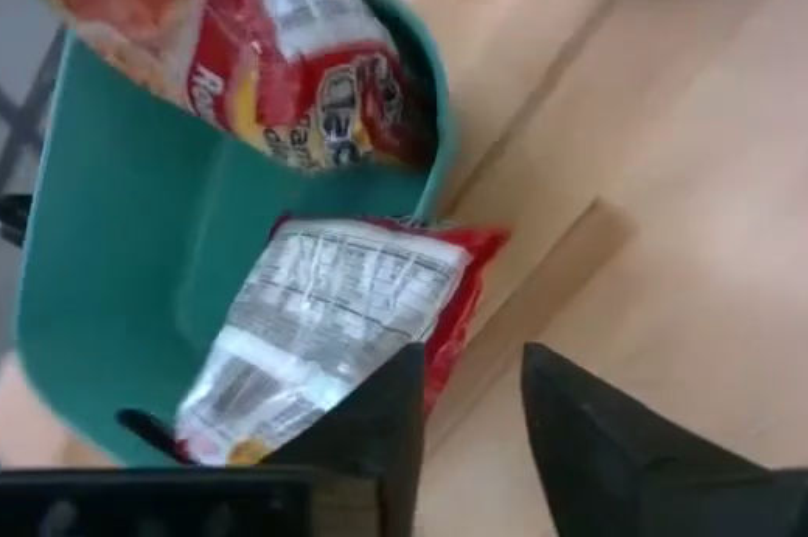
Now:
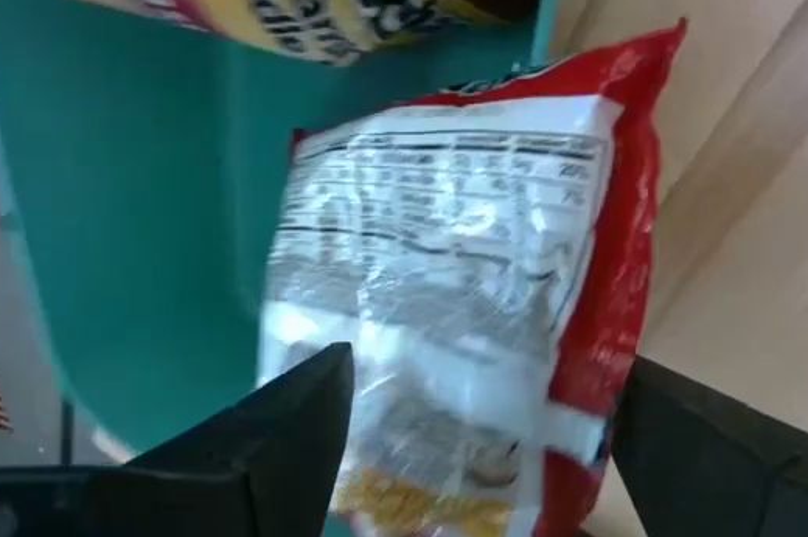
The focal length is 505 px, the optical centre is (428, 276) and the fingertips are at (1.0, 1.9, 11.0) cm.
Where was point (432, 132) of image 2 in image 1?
[370, 240]
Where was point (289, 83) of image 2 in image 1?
[265, 172]
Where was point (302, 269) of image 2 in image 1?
[261, 310]
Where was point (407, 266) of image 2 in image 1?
[332, 320]
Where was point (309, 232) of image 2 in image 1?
[276, 286]
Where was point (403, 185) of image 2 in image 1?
[345, 268]
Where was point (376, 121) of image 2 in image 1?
[339, 225]
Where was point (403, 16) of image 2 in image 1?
[351, 156]
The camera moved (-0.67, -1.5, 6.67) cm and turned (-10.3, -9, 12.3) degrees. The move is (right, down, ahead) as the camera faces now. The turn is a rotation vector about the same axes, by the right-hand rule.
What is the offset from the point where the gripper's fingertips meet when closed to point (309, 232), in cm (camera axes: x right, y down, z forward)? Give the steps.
Same point in image 1: (276, 286)
Lens distortion: too large to triangulate
Estimated depth ≈ 12.9 cm
Right of the camera = (x − centre x) × depth / focal length = (309 − 428) × 12.9 / 505 = -3.0 cm
Down from the camera = (y − centre y) × depth / focal length = (232 − 276) × 12.9 / 505 = -1.1 cm
From the fingertips = (right, down, depth) − fingertips = (-3.0, -1.1, 12.9) − (1.0, 1.9, 11.0) = (-4.0, -3.0, 1.9) cm
Between the fingers? no
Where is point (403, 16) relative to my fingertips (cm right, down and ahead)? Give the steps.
Same point in image 1: (351, 156)
Lens distortion: small
Without the rotation = (351, 156) rotated by (10.3, 9, -12.3) degrees = (394, 70)
Shift in y = 70 − 16 = 54 px
Pixels from centre = 70 − 276 = -206 px
Depth = (focal length × move down − pixels from centre × move ahead) / shift = (505 × (-1.5) − (-206) × 6.67) / 54 = (-757.5 − (-1374.02)) / 54 = 616.52 / 54 = 11.4 cm
Right of the camera = (x − centre x) × depth / focal length = (403 − 428) × 11.4 / 505 = -0.6 cm
Down from the camera = (y − centre y) × depth / focal length = (16 − 276) × 11.4 / 505 = -5.9 cm
From the fingertips = (right, down, depth) − fingertips = (-0.6, -5.9, 11.4) − (1.0, 1.9, 11.0) = (-1.6, -7.8, 0.4) cm
Between the fingers? no
